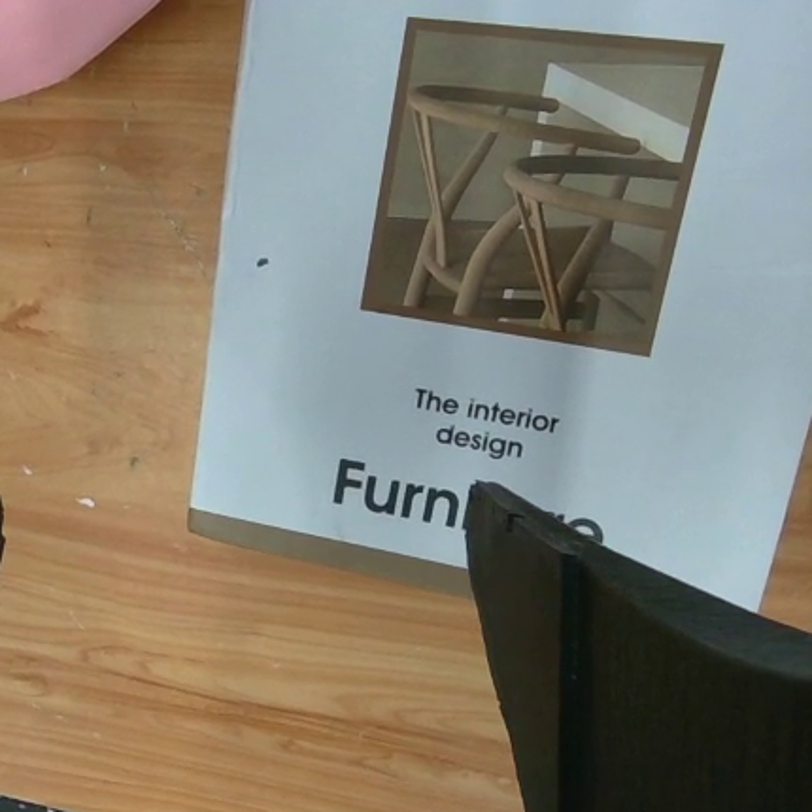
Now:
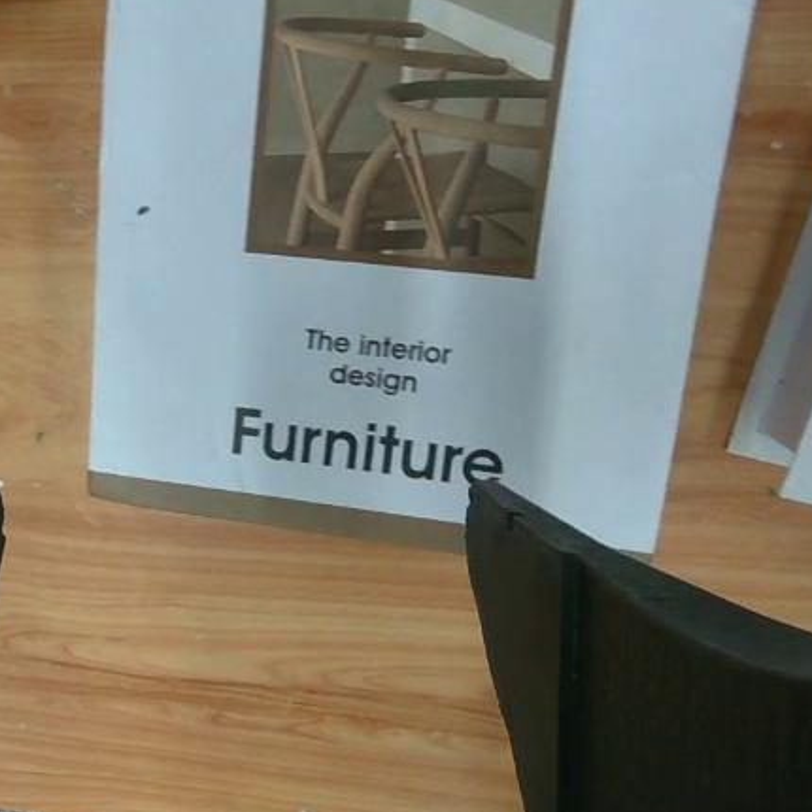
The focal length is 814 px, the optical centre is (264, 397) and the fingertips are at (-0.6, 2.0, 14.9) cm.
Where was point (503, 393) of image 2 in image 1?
[609, 465]
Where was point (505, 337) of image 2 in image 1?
[616, 410]
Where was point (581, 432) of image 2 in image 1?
[686, 508]
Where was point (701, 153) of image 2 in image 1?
out of view
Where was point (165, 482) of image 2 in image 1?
[265, 525]
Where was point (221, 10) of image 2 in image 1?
[355, 73]
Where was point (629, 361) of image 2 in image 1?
[742, 444]
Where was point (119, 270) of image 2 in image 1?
[236, 317]
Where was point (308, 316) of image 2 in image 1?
[419, 376]
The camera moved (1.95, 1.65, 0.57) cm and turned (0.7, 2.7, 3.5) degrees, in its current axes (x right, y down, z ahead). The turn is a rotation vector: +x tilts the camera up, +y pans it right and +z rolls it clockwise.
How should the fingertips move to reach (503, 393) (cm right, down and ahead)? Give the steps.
Same point in image 1: (609, 465)
Lens distortion: small
Corrected for the turn = (609, 465) rotated by (-0.7, -2.7, -3.5) degrees = (569, 454)
Disparity in x = 569 - 503 = 66 px
Pixels from centre = 569 - 264 = 305 px
Depth = (focal length × move right - pixels from centre × move ahead) / disparity = (814 × 1.95 - 305 × 0.57) / 66 = (1587.3 - 173.85) / 66 = 1413.45 / 66 = 21.4 cm
Right of the camera = (x - centre x) × depth / focal length = (503 - 264) × 21.4 / 814 = 6.3 cm
Down from the camera = (y - centre y) × depth / focal length = (393 - 397) × 21.4 / 814 = -0.1 cm
From the fingertips = (right, down, depth) - fingertips = (6.3, -0.1, 21.4) - (-0.6, 2.0, 14.9) = (6.9, -2.1, 6.5) cm
If I closed now, would that point be between the fingertips? no
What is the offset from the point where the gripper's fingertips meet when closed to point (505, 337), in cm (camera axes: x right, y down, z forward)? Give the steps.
Same point in image 1: (616, 410)
Lens distortion: small
Corrected for the turn = (616, 410) rotated by (-0.7, -2.7, -3.5) degrees = (572, 400)
Disparity in x = 572 - 505 = 67 px
Pixels from centre = 572 - 264 = 308 px
Depth = (focal length × move right - pixels from centre × move ahead) / disparity = (814 × 1.95 - 308 × 0.57) / 67 = (1587.3 - 175.56) / 67 = 1411.74 / 67 = 21.1 cm
Right of the camera = (x - centre x) × depth / focal length = (505 - 264) × 21.1 / 814 = 6.2 cm
Down from the camera = (y - centre y) × depth / focal length = (337 - 397) × 21.1 / 814 = -1.6 cm
From the fingertips = (right, down, depth) - fingertips = (6.2, -1.6, 21.1) - (-0.6, 2.0, 14.9) = (6.8, -3.6, 6.2) cm
If I closed now, would that point be between the fingertips? no
